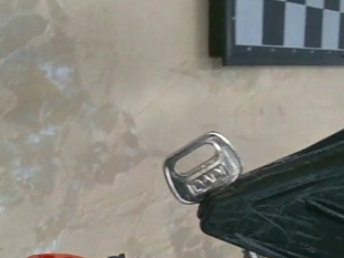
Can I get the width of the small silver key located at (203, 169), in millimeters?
About 24 millimeters

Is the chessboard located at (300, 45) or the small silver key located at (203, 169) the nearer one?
The small silver key

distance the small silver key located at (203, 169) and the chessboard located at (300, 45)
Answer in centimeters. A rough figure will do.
About 31 centimeters

